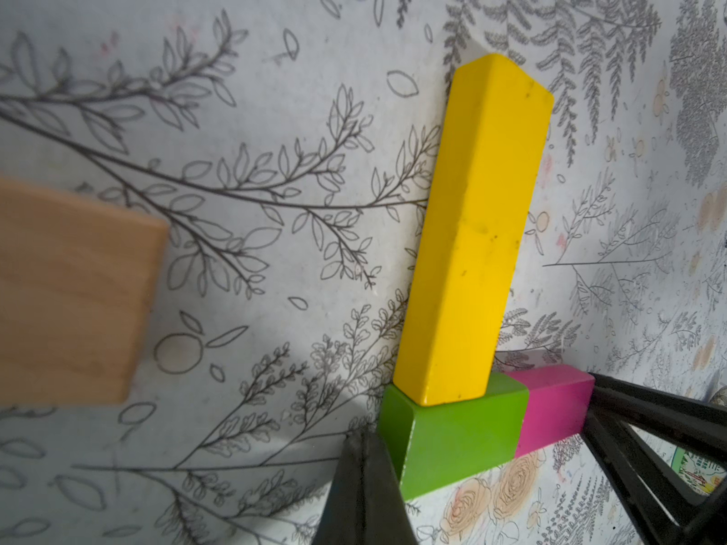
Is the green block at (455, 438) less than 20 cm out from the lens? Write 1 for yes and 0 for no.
1
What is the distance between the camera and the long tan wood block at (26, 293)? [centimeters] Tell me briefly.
The long tan wood block at (26, 293) is at a depth of 4.1 cm.
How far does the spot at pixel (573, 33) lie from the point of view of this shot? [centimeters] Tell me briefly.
The spot at pixel (573, 33) appears at a camera distance of 11.3 cm.
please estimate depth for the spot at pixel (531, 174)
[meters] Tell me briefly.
The distance from the camera to the spot at pixel (531, 174) is 0.091 m.
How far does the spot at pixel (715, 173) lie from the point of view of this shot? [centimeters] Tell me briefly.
Looking through the camera, the spot at pixel (715, 173) is about 23.8 cm away.
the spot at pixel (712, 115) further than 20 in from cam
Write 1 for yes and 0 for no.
0
